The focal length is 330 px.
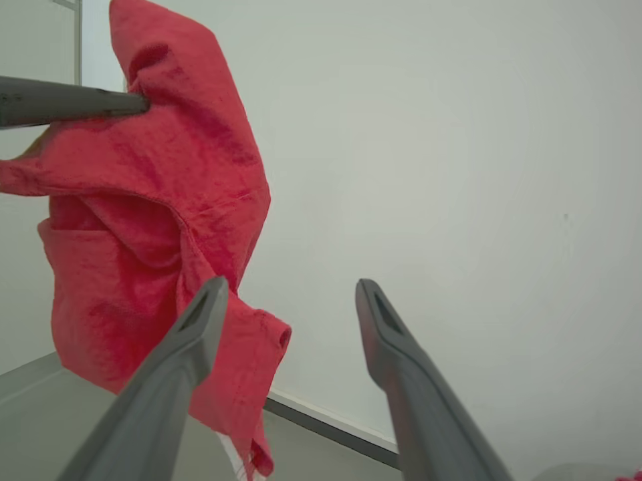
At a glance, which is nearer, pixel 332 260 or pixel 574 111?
pixel 574 111

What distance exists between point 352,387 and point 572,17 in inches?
29.71

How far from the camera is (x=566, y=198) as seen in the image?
53.6 centimetres

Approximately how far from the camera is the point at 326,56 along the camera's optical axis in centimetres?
64.4

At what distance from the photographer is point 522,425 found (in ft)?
1.978

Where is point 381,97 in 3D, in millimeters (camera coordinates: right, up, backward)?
(107, 259, -619)

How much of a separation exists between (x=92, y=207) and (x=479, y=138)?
1.878 feet

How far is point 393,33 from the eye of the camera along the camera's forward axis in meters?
0.595

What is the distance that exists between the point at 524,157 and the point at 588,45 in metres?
0.171

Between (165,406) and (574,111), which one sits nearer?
(165,406)

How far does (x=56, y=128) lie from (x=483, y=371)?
707 mm

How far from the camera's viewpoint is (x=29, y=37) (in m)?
0.596

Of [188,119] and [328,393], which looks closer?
[188,119]

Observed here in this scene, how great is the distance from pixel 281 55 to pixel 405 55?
245 millimetres

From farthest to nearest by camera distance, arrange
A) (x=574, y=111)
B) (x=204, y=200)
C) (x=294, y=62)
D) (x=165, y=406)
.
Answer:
(x=294, y=62), (x=574, y=111), (x=204, y=200), (x=165, y=406)

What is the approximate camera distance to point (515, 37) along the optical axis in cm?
53.1

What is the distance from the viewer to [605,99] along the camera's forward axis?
1.641ft

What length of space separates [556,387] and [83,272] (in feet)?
2.370

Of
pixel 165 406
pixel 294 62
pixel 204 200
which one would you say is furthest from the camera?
pixel 294 62

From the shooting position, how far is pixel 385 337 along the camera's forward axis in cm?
8.8

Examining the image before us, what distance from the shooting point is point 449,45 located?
22.31 inches

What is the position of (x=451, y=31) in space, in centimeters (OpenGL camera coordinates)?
(20.9, 34.0, -56.2)

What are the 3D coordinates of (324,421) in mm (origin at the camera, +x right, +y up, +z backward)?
(8, -429, -740)
